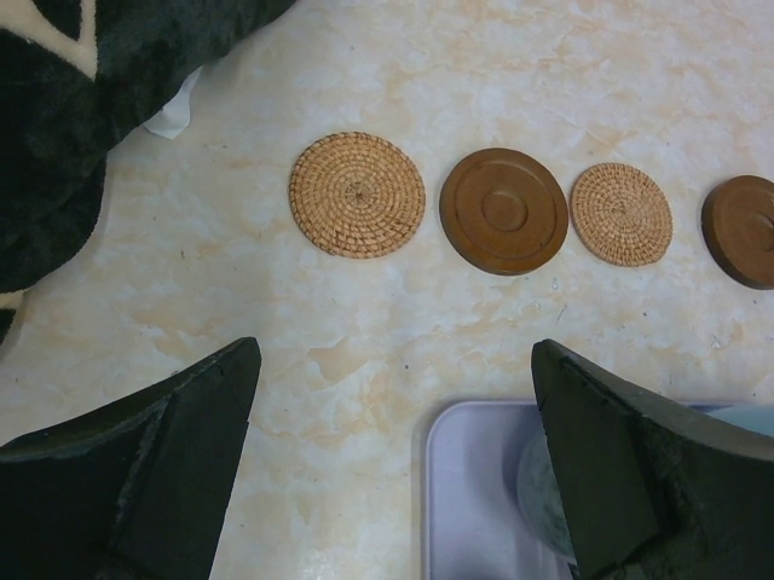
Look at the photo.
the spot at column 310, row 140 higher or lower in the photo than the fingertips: higher
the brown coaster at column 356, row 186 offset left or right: left 3 cm
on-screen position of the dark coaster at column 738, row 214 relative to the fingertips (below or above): above
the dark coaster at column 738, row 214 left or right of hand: right
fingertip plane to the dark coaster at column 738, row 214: 25 cm
